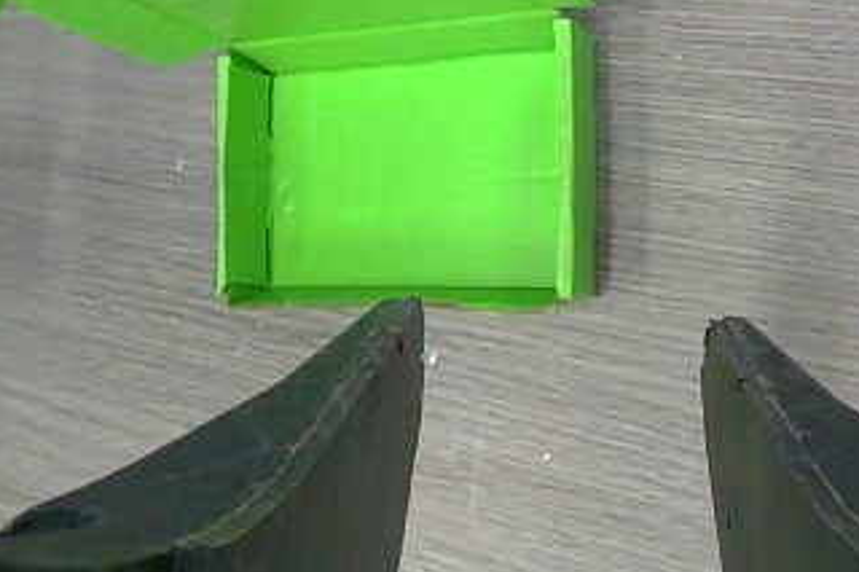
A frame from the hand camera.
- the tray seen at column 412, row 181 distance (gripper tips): 8 inches.
